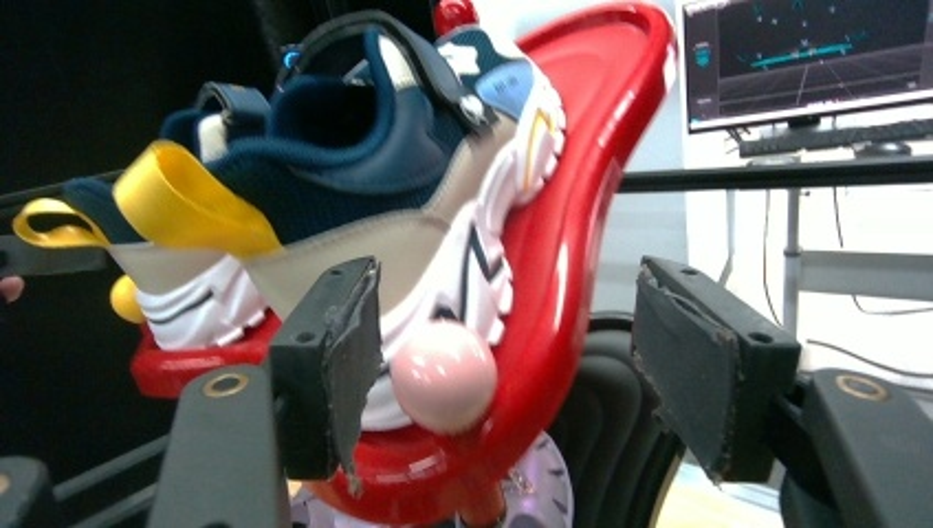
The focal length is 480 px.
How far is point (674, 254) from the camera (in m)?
1.61
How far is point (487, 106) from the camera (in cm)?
19.5
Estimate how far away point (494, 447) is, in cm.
14.2
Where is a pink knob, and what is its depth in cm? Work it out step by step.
Position in the image: (443, 377)
Edge pixels: (412, 337), (478, 419)
Span in pixels = sqrt((478 - 412)^2 + (419 - 337)^2) = 105 px
Actual span ≈ 3.0 cm
Depth = focal length * actual span / span in pixels = 480 * 3.0 / 105 = 13.7 cm
